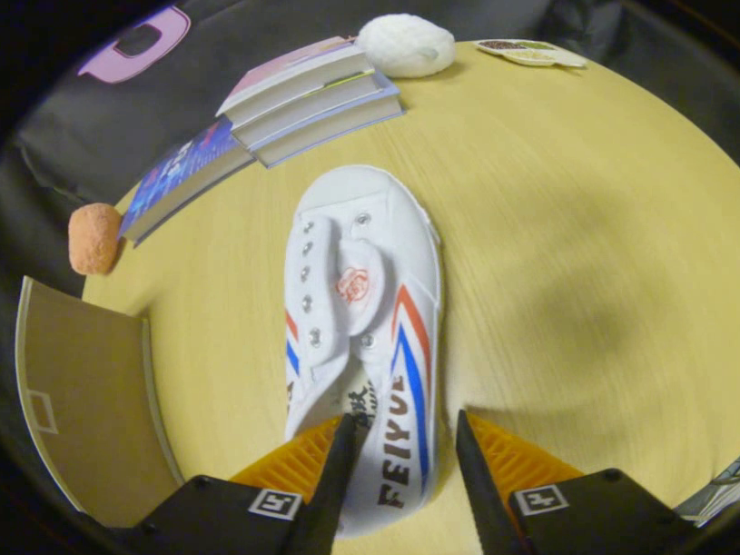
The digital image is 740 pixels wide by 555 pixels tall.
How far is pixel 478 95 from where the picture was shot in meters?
0.27

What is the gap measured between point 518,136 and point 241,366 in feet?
1.03

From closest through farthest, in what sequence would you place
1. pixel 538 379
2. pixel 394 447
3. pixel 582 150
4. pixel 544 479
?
1. pixel 544 479
2. pixel 394 447
3. pixel 538 379
4. pixel 582 150

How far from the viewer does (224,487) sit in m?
0.06

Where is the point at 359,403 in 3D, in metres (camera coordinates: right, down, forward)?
(-0.007, 0.074, 0.140)

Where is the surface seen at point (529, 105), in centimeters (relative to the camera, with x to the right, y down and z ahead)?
(15.7, -21.8, 23.3)

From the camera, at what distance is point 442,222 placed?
19.4 centimetres

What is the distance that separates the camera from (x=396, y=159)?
0.24 m

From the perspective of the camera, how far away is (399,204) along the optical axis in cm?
16.9

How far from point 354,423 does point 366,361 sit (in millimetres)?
37

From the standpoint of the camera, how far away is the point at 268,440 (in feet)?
0.54

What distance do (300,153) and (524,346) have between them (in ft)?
0.99

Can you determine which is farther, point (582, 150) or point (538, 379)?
point (582, 150)

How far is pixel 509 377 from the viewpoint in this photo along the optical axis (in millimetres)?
135

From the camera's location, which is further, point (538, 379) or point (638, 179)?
point (638, 179)

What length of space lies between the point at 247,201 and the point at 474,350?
0.27 meters

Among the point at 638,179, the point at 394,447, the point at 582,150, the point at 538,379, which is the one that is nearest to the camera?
the point at 394,447

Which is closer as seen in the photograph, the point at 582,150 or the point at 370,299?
the point at 370,299

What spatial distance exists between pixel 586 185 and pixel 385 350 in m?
0.20

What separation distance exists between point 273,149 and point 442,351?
285 millimetres

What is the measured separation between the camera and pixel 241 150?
0.31 meters

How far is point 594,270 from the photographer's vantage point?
0.467ft

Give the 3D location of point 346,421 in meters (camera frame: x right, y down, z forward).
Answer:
(-0.013, 0.079, 0.128)
